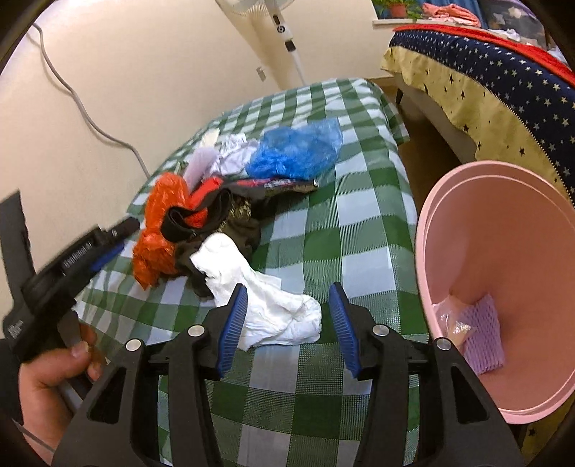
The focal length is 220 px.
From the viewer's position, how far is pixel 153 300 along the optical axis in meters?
0.196

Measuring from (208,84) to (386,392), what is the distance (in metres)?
0.871

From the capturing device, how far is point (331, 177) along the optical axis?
0.659 feet

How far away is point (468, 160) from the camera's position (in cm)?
34.9

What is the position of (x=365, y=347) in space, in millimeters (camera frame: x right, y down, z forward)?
(29, 41, 70)

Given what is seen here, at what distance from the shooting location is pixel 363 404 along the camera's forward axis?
0.082 meters

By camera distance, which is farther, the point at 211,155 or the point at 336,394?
the point at 211,155

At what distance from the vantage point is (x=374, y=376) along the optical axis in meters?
0.063

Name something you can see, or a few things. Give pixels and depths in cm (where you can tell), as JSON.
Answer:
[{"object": "clear wrapper", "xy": [451, 316]}, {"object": "orange bag", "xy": [155, 232], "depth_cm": 17.5}, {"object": "white crumpled tissue", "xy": [262, 302], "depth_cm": 12.6}]

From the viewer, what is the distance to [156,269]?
19.1 cm

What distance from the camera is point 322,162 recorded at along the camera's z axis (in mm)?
209

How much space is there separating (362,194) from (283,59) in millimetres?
1467

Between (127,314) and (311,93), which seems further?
(311,93)

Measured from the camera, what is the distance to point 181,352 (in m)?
0.063

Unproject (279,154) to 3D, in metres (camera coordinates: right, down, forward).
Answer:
(-0.009, -0.087, 0.224)

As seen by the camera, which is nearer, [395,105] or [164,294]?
[164,294]

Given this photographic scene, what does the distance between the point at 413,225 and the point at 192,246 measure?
0.171 m

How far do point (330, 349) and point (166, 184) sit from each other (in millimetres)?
189
